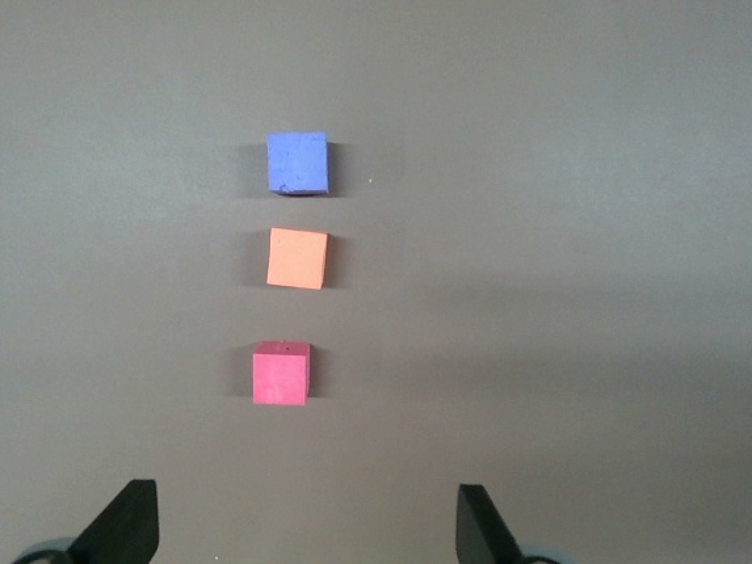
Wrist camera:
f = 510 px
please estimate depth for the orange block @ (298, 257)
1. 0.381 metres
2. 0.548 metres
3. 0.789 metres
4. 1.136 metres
2.
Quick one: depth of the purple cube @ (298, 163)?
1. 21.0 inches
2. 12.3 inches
1.
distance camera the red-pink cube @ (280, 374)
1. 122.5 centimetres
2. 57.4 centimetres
2.
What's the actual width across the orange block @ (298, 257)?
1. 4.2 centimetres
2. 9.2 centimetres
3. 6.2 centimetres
3.
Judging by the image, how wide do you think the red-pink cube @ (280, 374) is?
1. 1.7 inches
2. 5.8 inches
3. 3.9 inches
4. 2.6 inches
4.
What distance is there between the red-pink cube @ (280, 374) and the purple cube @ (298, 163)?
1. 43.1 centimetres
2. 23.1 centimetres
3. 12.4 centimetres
2.
